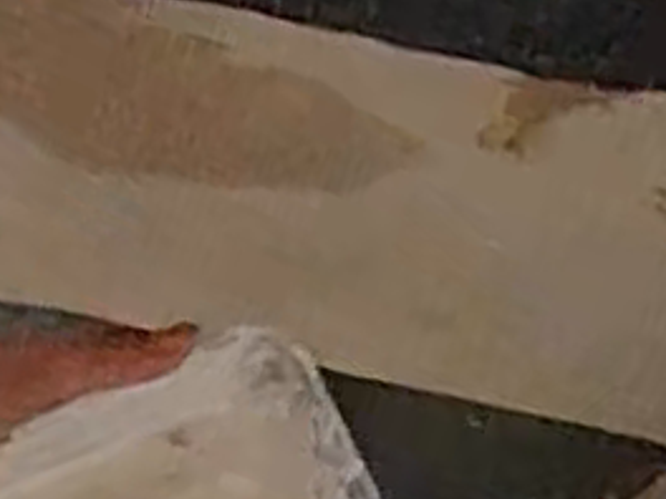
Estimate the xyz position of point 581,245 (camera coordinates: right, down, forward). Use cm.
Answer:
(10.9, -0.1, 73.5)

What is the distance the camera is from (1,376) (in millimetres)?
511

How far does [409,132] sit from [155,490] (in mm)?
202

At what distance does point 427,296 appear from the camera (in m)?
0.826

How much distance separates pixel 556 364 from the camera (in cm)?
85.7

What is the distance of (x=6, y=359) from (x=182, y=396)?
0.203 feet

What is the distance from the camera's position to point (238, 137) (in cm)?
70.3

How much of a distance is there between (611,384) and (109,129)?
0.309m

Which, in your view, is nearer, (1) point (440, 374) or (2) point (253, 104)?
(2) point (253, 104)

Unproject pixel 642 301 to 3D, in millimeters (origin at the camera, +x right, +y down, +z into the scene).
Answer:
(144, 25, 775)

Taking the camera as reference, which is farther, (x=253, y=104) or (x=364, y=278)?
(x=364, y=278)

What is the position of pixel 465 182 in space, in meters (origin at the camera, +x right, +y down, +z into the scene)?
(0.056, -0.028, 0.709)

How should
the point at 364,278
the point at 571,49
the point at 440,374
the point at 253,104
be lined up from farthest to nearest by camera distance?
the point at 440,374
the point at 364,278
the point at 253,104
the point at 571,49

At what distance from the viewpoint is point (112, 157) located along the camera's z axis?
74.4 cm

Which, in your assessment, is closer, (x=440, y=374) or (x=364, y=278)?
(x=364, y=278)

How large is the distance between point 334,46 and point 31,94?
0.154m

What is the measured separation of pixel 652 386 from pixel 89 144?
32.7cm

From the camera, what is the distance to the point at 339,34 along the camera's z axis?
0.608 meters

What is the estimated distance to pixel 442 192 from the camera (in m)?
0.724

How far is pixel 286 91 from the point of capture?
658 mm

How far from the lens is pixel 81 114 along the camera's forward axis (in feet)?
2.314

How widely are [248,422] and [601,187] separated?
20.7 cm

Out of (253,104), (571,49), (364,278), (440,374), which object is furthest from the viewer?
(440,374)
